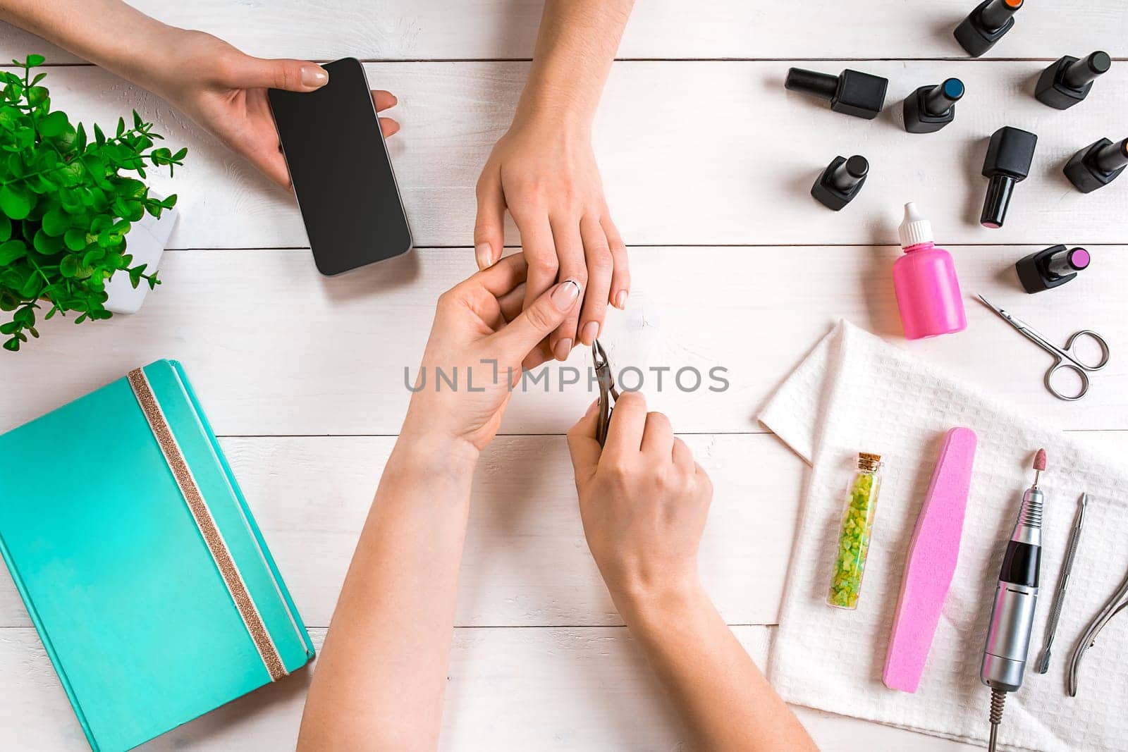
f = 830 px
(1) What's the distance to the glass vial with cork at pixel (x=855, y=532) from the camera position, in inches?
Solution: Roughly 21.1 in.
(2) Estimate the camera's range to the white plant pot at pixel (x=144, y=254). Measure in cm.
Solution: Roughly 54.8 cm.
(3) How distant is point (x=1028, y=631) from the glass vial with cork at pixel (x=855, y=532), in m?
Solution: Roughly 0.118 m.
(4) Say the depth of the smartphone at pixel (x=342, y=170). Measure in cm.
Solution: Roughly 55.7 cm.
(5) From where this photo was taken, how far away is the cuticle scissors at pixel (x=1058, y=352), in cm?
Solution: Roughly 56.1 cm.
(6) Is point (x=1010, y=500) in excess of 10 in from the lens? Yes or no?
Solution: Yes.
